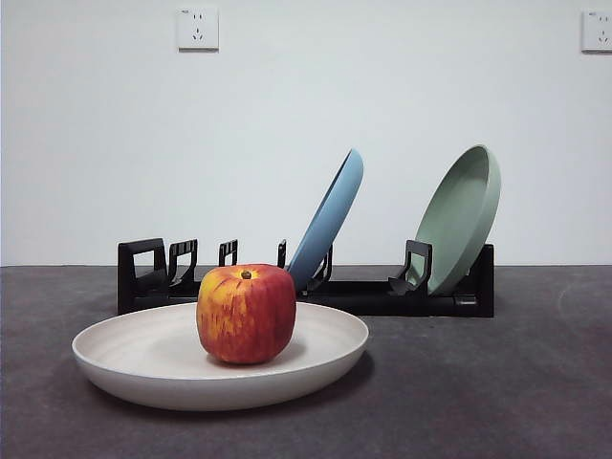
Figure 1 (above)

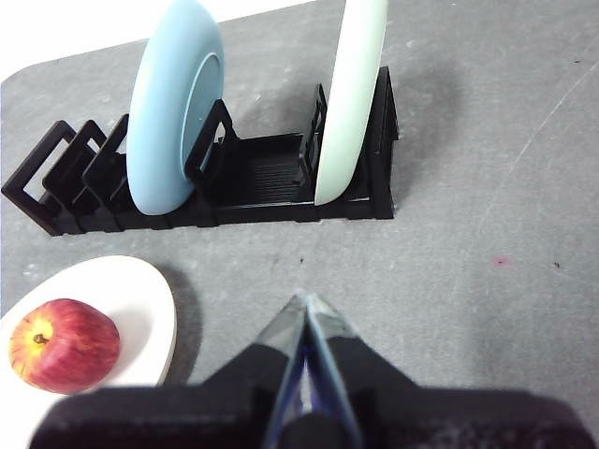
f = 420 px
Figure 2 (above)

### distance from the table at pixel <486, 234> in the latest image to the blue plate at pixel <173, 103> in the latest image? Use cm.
Roughly 26.9 cm

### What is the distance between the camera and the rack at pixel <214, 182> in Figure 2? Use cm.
Roughly 44.7 cm

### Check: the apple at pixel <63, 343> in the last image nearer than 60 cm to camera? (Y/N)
Y

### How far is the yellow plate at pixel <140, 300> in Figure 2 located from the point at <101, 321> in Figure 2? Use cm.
Roughly 4.5 cm

